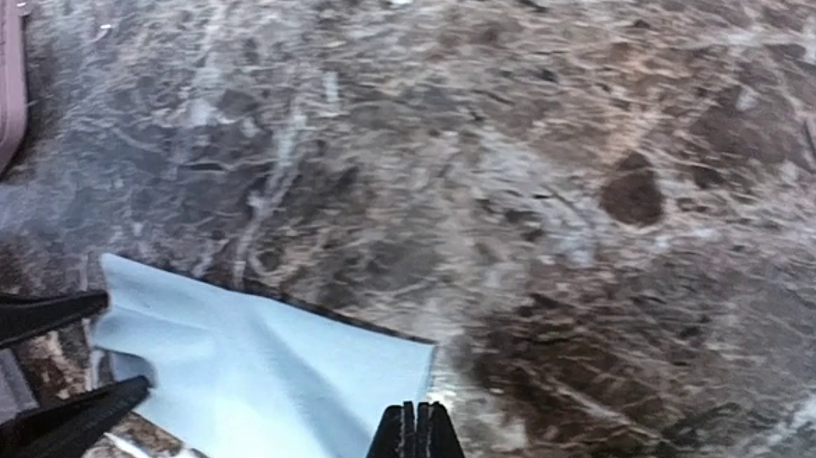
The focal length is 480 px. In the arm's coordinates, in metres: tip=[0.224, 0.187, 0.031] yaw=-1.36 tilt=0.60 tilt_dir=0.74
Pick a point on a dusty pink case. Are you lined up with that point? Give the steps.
Dusty pink case: pixel (2, 69)
Spot straight below the gripper: (446, 386)
Offset right in the picture ≈ -0.239 m
Offset up in the picture ≈ 0.120 m
Picture right, in the arm's axes = (cos(yaw), sin(yaw)) = (cos(-1.36), sin(-1.36)) = (0.209, -0.978)
Picture up, in the arm's axes = (-sin(yaw), cos(yaw)) = (0.978, 0.209)
Move = offset right * picture right + offset up * picture up = -0.239 * (0.209, -0.978) + 0.120 * (0.978, 0.209) = (0.067, 0.259) m
Target = tip + move = (0.224, 0.187) + (0.067, 0.259) = (0.291, 0.446) m
Length of the move = sqrt(0.067^2 + 0.259^2) = 0.268 m
Lined up (within 0.02 m)? 0.268 >= 0.02, so no
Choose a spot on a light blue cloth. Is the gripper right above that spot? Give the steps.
Light blue cloth: pixel (275, 388)
Spot straight below the gripper: (446, 386)
Offset right in the picture ≈ -0.054 m
Offset up in the picture ≈ -0.009 m
Picture right, in the arm's axes = (cos(yaw), sin(yaw)) = (cos(-1.36), sin(-1.36)) = (0.209, -0.978)
Picture up, in the arm's axes = (-sin(yaw), cos(yaw)) = (0.978, 0.209)
Move = offset right * picture right + offset up * picture up = -0.054 * (0.209, -0.978) + (-0.009) * (0.978, 0.209) = (-0.020, 0.051) m
Target = tip + move = (0.224, 0.187) + (-0.020, 0.051) = (0.204, 0.238) m
Length of the move = sqrt((-0.020)^2 + 0.051^2) = 0.055 m
Lined up (within 0.02 m)? 0.055 >= 0.02, so no
